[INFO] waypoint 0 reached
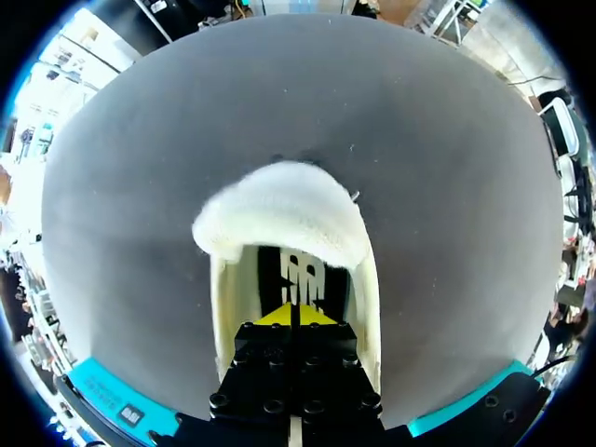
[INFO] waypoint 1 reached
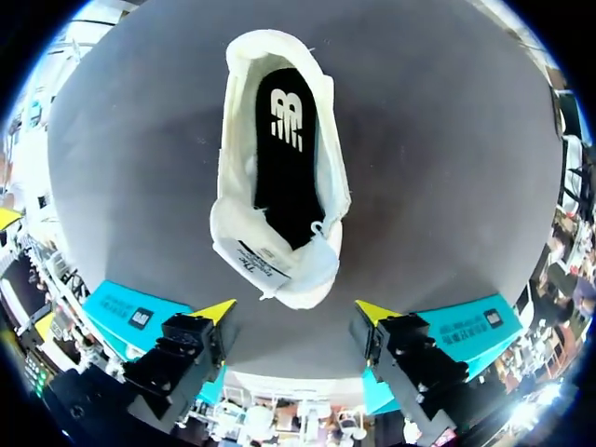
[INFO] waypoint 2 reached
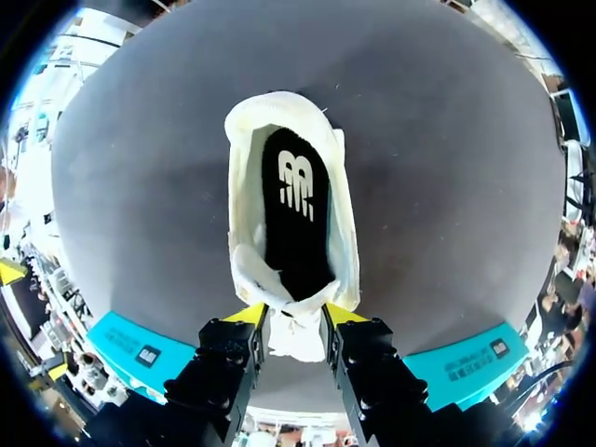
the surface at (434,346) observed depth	10.4 inches
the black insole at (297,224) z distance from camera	6.8 inches
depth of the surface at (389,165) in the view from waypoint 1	8.0 inches
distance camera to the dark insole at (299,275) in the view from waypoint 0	4.8 inches
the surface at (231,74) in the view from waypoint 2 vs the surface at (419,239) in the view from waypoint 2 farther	The surface at (419,239) in the view from waypoint 2
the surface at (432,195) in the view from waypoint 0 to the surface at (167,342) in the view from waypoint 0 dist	13.3 inches
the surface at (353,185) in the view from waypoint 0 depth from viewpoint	6.1 inches
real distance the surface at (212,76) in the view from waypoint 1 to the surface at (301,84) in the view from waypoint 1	4.8 inches
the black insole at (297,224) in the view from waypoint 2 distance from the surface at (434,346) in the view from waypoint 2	14.7 inches
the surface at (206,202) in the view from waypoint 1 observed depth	9.4 inches
